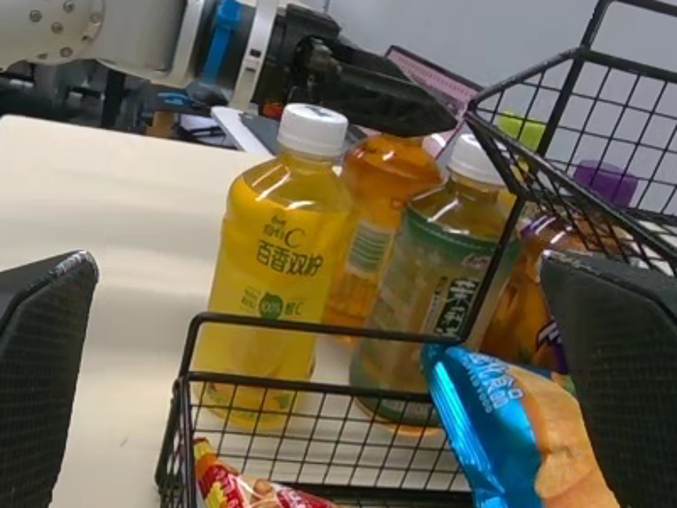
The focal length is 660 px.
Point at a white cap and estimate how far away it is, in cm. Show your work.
Location: (311, 130)
Edges: (280, 123), (345, 136)
Apparent span = √((345 - 280)² + (136 - 123)²) = 66 px
True span ≈ 3.0 cm
Depth = focal length × true span / apparent span = 660 × 3.0 / 66 = 30.0 cm
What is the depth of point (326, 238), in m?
0.309
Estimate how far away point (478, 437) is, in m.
0.253
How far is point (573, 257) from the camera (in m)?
0.100
